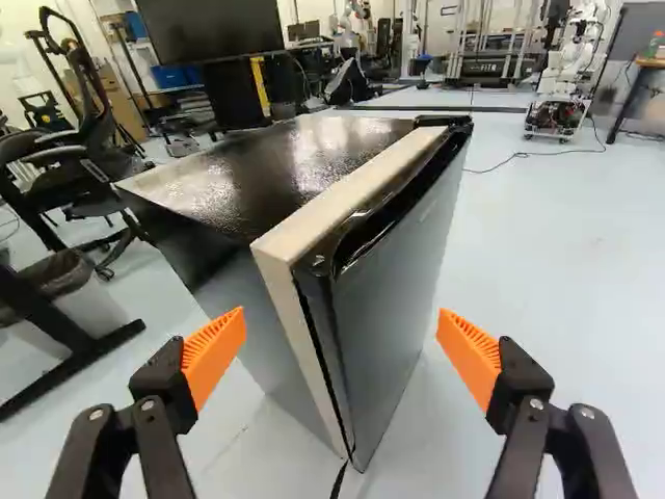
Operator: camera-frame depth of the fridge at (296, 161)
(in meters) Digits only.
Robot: 0.38
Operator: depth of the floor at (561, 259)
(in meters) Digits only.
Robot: 1.27
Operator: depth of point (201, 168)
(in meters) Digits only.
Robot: 0.39
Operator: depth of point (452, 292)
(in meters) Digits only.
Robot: 1.14
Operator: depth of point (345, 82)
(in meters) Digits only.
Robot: 4.69
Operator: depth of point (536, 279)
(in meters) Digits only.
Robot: 1.18
